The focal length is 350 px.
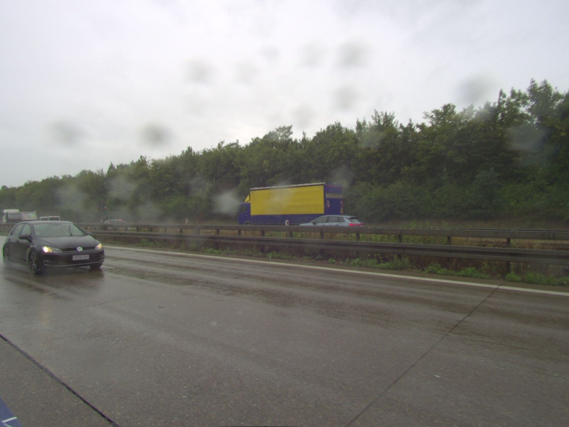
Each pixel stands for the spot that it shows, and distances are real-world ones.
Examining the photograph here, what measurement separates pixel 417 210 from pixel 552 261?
26.9 meters

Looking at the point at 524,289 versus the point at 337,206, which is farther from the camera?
the point at 337,206

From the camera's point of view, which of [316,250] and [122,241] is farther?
[122,241]

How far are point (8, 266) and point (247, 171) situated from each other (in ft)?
139

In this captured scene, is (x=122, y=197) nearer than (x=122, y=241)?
No

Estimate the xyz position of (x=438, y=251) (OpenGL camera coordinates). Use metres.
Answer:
(4.05, -0.97, -9.65)

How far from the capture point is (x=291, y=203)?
2775 centimetres

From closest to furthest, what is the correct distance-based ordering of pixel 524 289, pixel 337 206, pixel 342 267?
pixel 524 289
pixel 342 267
pixel 337 206

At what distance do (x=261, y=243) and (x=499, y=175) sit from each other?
25.8 meters

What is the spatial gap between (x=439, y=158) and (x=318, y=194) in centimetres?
1628

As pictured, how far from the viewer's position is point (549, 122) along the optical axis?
93.6ft

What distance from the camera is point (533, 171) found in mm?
31078

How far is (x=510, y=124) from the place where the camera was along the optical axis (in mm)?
32722

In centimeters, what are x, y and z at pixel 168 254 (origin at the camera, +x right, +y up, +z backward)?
(-488, -169, -1458)

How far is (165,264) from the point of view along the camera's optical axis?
11508mm

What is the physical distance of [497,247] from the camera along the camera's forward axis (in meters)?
9.68

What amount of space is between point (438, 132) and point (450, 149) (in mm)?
1980

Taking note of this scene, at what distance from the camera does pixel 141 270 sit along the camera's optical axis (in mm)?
10275

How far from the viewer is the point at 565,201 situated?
93.3 ft

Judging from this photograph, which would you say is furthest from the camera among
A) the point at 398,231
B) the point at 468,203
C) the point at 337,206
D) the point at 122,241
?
the point at 468,203

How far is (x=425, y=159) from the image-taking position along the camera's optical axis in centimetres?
3474

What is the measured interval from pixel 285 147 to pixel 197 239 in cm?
3506

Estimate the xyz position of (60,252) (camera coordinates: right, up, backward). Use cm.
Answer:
(-693, -118, -1055)
